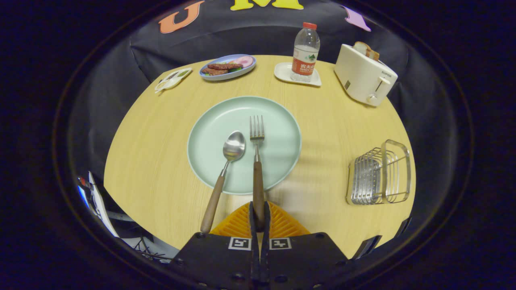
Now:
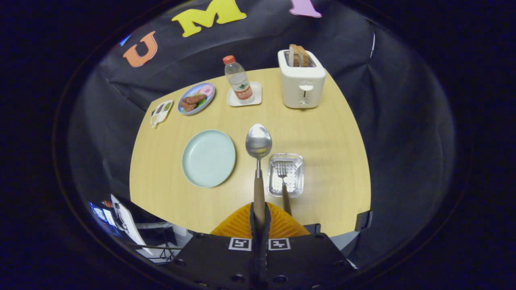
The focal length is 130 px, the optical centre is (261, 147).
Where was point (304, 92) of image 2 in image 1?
[378, 86]
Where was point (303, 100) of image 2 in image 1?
[373, 95]
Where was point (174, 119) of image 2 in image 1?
[189, 86]
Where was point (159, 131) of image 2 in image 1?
[163, 98]
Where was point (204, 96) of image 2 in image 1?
[241, 66]
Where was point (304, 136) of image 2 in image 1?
[374, 136]
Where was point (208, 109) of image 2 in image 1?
[244, 78]
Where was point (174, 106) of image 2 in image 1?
[192, 73]
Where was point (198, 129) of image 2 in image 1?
[226, 98]
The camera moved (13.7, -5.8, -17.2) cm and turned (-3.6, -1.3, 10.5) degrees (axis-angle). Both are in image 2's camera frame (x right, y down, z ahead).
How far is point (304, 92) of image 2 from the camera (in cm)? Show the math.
Match in image 1: (378, 86)
Lens distortion: too large to triangulate
Estimated depth ≈ 33.4 cm
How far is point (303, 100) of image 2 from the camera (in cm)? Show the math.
Match in image 1: (373, 95)
Lens distortion: too large to triangulate
Estimated depth ≈ 37.2 cm
